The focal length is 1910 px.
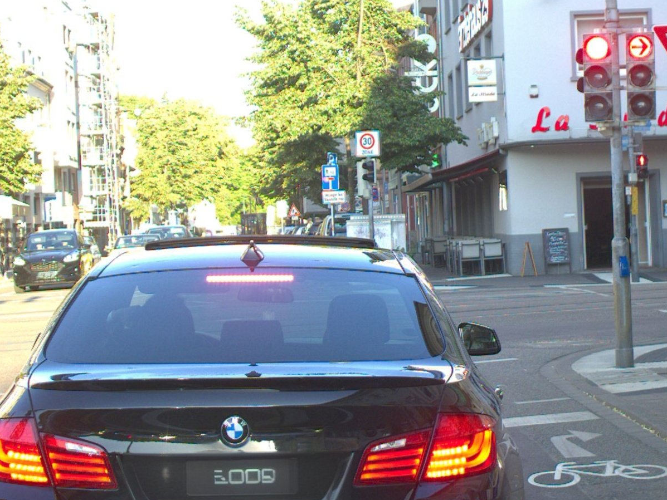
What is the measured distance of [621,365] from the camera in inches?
726

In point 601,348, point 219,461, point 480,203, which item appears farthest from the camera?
point 480,203

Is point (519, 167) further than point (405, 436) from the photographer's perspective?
Yes

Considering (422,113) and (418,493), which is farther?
(422,113)

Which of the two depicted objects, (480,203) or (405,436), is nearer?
(405,436)

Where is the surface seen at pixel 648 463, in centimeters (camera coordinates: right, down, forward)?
(189, 128, 1144)

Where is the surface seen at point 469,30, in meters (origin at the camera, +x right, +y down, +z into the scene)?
(4.45, -7.14, 62.52)

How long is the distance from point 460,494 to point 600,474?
560 centimetres

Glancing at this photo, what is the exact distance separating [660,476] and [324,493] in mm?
5575

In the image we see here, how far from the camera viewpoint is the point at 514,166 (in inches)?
1942

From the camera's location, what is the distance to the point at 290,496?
569 cm

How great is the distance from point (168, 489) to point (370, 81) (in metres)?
44.9

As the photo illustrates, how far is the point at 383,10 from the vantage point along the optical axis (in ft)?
167

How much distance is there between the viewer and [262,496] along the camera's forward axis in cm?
567

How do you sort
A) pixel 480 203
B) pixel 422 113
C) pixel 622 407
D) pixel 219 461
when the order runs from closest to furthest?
pixel 219 461 < pixel 622 407 < pixel 422 113 < pixel 480 203

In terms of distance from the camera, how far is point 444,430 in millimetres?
5593

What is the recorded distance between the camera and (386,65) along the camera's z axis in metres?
50.6

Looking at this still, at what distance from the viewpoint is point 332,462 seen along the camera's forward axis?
559 cm

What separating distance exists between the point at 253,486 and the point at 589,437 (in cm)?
744

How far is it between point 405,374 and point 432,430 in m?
0.19

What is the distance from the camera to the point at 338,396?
5.64 metres

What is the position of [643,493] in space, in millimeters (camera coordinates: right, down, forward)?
(1685, 1313, 10337)

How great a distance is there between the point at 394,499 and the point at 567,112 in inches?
1625
